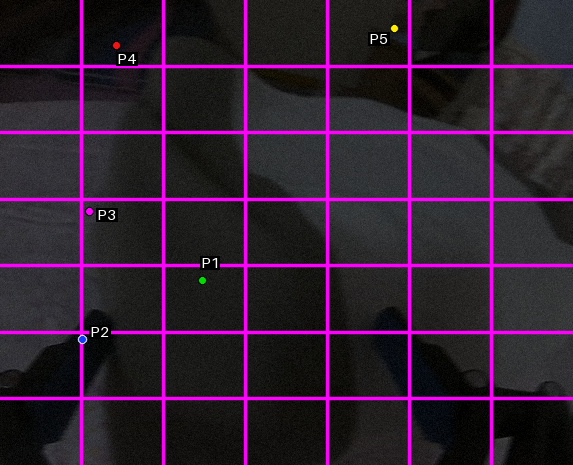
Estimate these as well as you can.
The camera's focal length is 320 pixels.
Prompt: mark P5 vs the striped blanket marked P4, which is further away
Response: Mark P5, it's more distant.

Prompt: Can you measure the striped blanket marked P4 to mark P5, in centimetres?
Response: Best guess: 214.5 cm.

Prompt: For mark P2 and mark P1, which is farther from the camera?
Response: Mark P1 is further away.

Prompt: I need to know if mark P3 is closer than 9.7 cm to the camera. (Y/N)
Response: N

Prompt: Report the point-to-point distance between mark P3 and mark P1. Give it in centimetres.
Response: The distance is about 14.0 cm.

